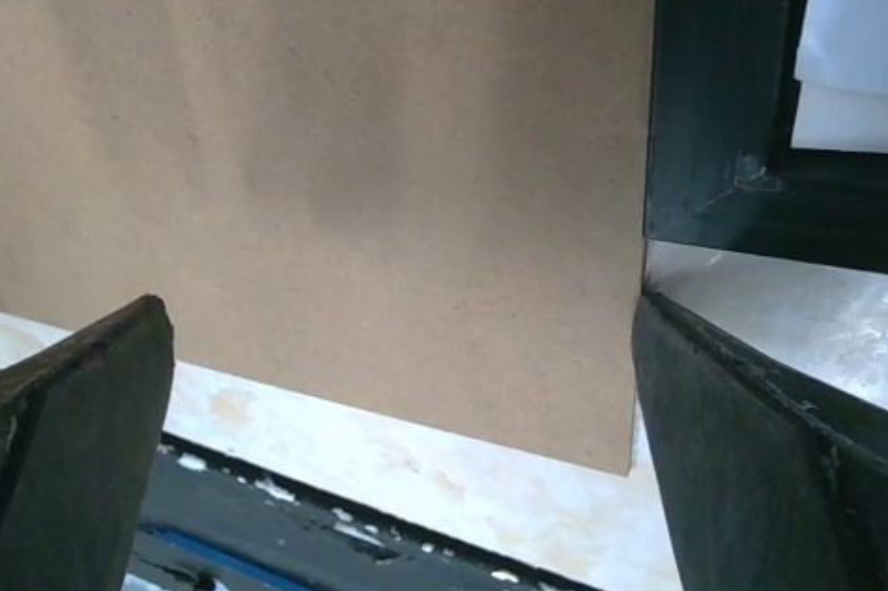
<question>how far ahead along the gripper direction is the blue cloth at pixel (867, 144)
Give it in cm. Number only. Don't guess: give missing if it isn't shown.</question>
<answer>missing</answer>
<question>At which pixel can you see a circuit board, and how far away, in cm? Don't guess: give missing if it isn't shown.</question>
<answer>missing</answer>
